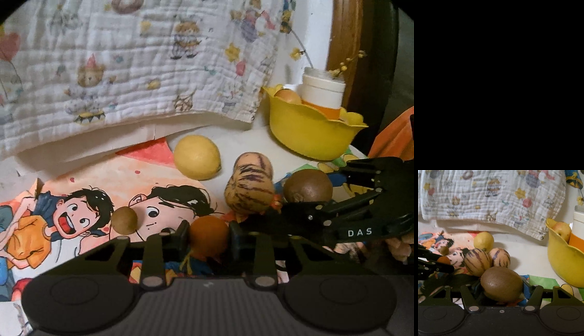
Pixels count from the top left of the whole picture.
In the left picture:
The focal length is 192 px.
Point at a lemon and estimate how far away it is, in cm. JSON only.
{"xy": [197, 156], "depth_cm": 22.3}
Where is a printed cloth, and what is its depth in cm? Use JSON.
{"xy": [129, 65], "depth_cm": 17.0}
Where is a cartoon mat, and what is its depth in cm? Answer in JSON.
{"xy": [104, 186], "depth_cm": 21.7}
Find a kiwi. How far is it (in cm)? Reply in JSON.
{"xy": [308, 187], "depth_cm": 18.4}
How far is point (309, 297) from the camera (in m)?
0.045
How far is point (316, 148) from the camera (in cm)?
28.7
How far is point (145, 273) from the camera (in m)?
0.064
